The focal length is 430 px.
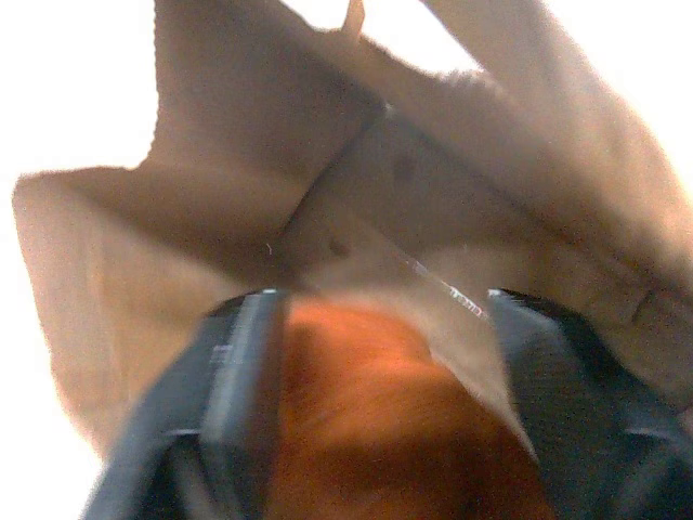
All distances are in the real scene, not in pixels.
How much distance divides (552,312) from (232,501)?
2.55 inches

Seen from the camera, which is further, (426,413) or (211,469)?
(426,413)

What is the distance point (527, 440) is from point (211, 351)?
0.211 feet

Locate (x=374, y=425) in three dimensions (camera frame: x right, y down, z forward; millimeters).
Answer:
(7, 33, 86)

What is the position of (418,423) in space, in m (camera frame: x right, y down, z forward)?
(0.016, 0.033, 0.086)

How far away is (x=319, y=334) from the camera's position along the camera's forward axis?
0.115m

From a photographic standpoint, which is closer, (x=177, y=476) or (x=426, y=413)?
(x=177, y=476)

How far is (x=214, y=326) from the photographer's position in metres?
0.075

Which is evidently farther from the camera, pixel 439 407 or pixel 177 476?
pixel 439 407

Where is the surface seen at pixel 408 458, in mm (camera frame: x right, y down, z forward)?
(13, 38, 82)

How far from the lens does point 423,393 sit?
92 millimetres

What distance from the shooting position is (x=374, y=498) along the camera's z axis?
0.251 feet

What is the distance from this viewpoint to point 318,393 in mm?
95

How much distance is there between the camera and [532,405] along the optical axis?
0.082 meters

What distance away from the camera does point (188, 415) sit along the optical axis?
0.060 meters

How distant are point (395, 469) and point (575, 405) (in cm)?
3.4

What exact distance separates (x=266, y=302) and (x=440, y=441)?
44mm

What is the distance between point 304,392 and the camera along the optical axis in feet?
0.314

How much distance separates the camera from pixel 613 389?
0.064 m

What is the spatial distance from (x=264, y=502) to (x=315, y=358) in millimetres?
43
